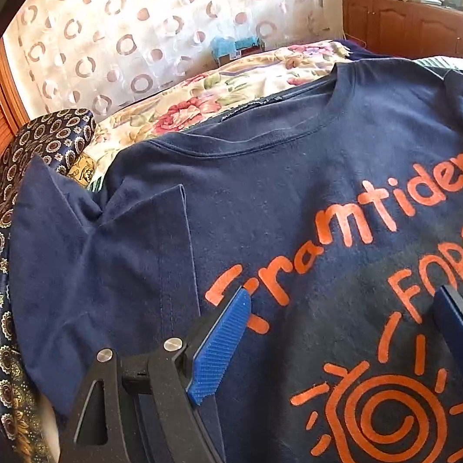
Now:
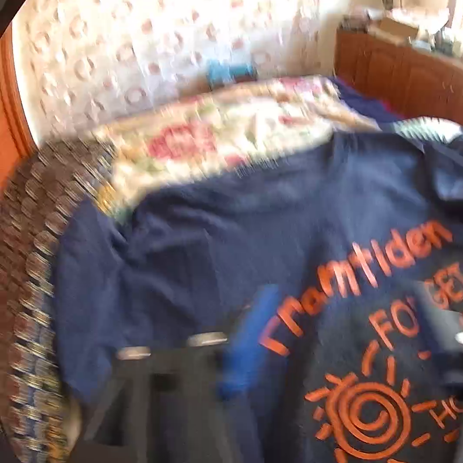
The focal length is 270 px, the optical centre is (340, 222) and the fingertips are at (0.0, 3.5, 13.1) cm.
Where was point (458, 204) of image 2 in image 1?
out of view
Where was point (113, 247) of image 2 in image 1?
[85, 217]
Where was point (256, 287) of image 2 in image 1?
[234, 244]
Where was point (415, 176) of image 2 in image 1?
[437, 106]
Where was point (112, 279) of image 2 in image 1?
[84, 252]
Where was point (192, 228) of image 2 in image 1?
[169, 184]
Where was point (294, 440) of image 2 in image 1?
[279, 457]
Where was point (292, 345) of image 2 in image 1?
[277, 319]
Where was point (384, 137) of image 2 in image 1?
[396, 66]
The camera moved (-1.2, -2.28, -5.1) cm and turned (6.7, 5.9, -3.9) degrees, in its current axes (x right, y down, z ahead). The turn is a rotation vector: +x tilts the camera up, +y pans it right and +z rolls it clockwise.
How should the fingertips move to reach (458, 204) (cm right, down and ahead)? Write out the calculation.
Same point in image 1: out of view, so can't triangulate
Estimated depth ~ 24.5 cm
Right of the camera ~ 11.4 cm
Down from the camera ~ -1.7 cm
From the fingertips = (right, down, depth) - fingertips = (11.4, -1.7, 24.5) - (0.0, 3.5, 13.1) = (11.4, -5.2, 11.4) cm
If I closed now, would that point be between the fingertips? no
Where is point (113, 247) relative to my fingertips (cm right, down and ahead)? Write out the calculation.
Same point in image 1: (85, 217)
Lens distortion: too large to triangulate
Estimated depth ~ 16.8 cm
Right of the camera ~ -19.3 cm
Down from the camera ~ 2.1 cm
From the fingertips = (right, down, depth) - fingertips = (-19.3, 2.1, 16.8) - (0.0, 3.5, 13.1) = (-19.3, -1.4, 3.7) cm
If I closed now, would that point be between the fingertips? no
